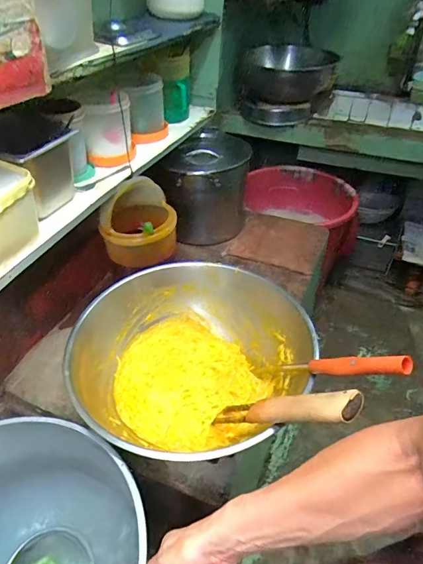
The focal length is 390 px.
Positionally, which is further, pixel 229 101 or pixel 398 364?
pixel 229 101

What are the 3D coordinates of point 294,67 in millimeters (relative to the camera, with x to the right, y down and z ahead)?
(338, -873, 1577)

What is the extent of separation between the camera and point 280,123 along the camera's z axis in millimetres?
1564

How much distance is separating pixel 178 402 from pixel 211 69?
96.9cm

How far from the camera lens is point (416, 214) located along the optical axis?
174.6 centimetres

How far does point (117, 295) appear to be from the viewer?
34.51 inches

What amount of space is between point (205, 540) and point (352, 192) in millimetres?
1569

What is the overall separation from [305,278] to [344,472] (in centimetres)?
80.4

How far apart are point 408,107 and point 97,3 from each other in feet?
4.366

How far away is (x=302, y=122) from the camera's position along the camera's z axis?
1535 millimetres

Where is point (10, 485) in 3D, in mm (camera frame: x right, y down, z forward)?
(-368, 373, 711)

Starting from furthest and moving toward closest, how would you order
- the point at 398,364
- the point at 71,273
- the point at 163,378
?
the point at 71,273 → the point at 163,378 → the point at 398,364

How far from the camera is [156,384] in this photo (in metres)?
0.777

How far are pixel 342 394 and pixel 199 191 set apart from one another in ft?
2.507

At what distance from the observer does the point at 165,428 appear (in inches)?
28.52

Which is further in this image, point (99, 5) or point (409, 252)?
point (409, 252)

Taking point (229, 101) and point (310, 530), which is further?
point (229, 101)

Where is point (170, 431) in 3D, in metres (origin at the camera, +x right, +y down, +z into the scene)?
(-0.076, 0.279, 0.721)

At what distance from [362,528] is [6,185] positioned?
66.6 centimetres

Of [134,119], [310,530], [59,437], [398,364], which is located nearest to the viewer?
[310,530]

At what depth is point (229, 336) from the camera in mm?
924

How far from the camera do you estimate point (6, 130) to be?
25.46 inches

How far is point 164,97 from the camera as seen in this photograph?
1.047m
